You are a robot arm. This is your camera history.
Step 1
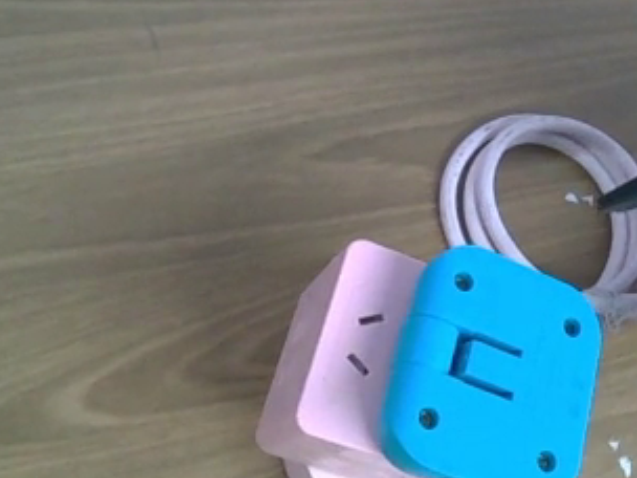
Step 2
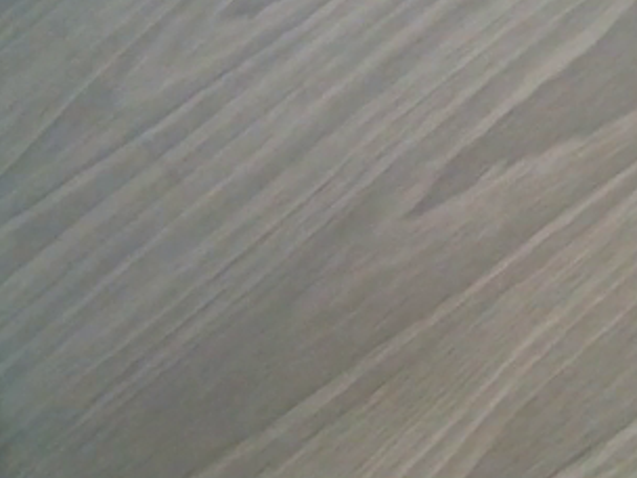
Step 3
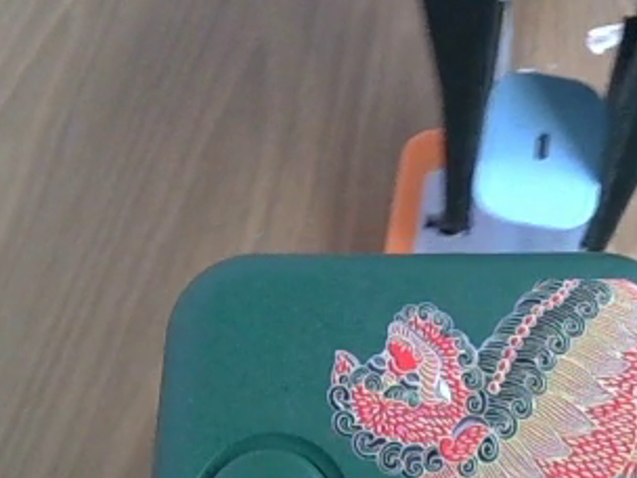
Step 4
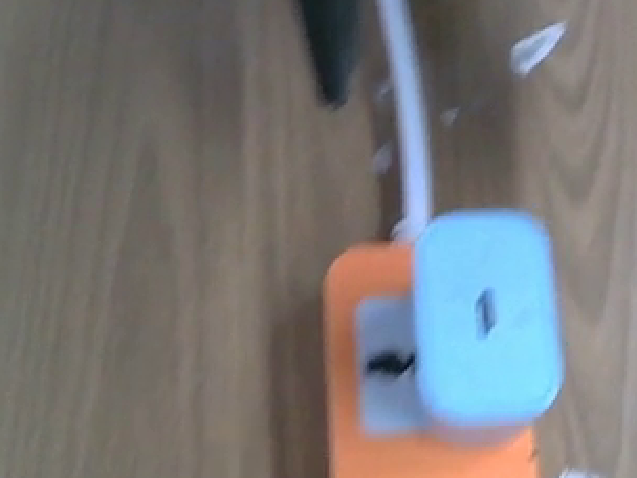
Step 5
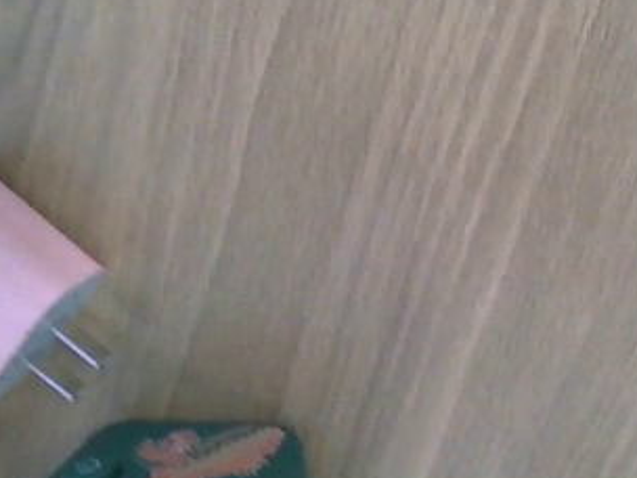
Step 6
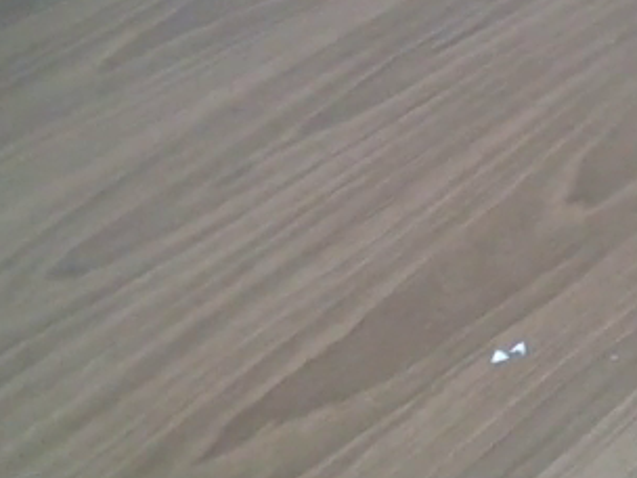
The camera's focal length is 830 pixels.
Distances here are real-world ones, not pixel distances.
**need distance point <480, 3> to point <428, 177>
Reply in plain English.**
9.8 centimeters or so.

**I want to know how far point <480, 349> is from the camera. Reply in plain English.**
Close to 34.2 centimeters.

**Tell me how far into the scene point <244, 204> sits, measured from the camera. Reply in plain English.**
Roughly 35.2 centimeters from the viewpoint.

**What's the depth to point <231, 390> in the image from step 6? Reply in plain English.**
Close to 32.7 centimeters.

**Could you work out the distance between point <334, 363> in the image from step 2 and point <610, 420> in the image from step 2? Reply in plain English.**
About 7.8 centimeters, straight-line.

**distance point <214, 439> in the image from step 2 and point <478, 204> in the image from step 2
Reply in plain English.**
I'd say 10.1 centimeters.

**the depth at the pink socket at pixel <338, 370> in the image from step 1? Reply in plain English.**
Close to 22.9 centimeters.

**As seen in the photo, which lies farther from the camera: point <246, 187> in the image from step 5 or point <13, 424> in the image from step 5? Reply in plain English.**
Point <13, 424> in the image from step 5 is farther.

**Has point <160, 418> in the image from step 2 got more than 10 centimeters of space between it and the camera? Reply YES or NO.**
YES

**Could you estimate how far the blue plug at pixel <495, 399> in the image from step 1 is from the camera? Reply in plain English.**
That's 21.6 centimeters.

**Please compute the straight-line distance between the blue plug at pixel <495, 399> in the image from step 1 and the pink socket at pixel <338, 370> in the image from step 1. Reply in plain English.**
The distance is about 4.4 centimeters.

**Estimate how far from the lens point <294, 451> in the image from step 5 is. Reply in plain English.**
20.3 centimeters or so.

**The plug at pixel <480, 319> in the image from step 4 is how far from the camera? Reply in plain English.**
It's roughly 16.1 centimeters from the lens.

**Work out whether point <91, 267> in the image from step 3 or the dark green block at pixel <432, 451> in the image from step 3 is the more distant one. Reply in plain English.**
Point <91, 267> in the image from step 3 is deeper.

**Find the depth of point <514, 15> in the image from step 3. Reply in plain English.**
Estimated at 29.9 centimeters.

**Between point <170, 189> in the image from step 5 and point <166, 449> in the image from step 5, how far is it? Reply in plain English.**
The distance is about 6.2 centimeters.

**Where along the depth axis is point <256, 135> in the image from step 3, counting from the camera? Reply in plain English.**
Approximately 27.9 centimeters.

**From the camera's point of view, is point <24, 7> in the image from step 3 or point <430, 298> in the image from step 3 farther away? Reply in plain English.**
Farther: point <24, 7> in the image from step 3

